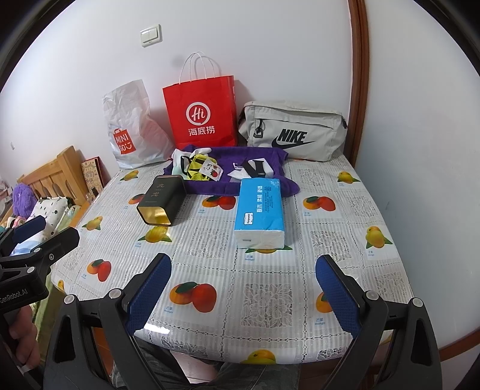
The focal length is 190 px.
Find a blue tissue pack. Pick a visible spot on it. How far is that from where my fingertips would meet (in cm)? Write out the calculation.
Where the fingertips would meet: pixel (245, 254), depth ≈ 12.9 cm
Blue tissue pack: pixel (259, 228), depth ≈ 31.1 cm
Ahead = object depth - fingertip depth = 31.1 - 12.9 = 18.2 cm
Right of the fingertips ≈ 2.4 cm
Down from the fingertips ≈ 0.4 cm
Distance = √(ahead² + right² + down²) = √(18.2² + 2.4² + 0.4²) = 18.4 cm
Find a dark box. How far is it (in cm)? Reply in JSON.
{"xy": [159, 206], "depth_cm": 36.0}
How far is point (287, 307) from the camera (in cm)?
25.1
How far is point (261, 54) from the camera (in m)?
0.508
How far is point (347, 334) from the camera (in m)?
0.200
